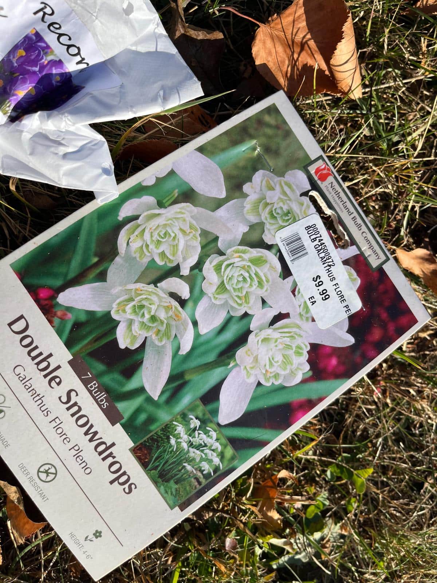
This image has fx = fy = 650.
- The barcode sticker at 318,270: how wide?
- Approx. 0.024 metres
- How long is the barcode sticker at 318,270, as best you can tell?
- Approx. 0.052 metres
- What's the distance from my viewpoint to the barcode sticker at 318,270?
- Approx. 0.314 metres
